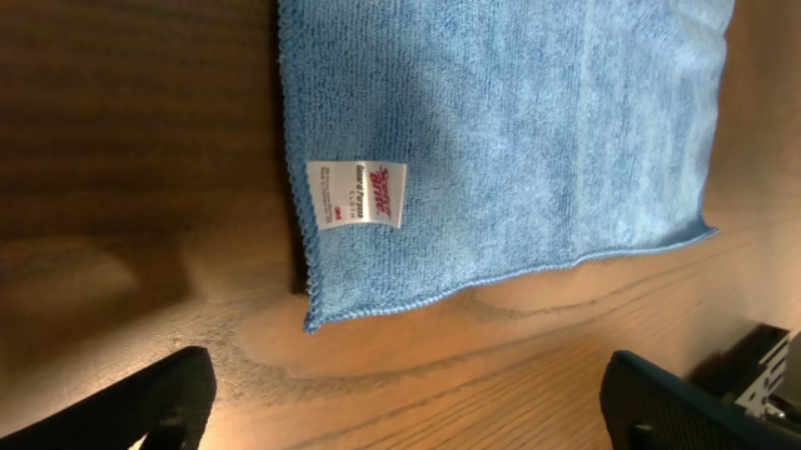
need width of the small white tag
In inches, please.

0.8 inches

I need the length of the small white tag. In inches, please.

1.1 inches

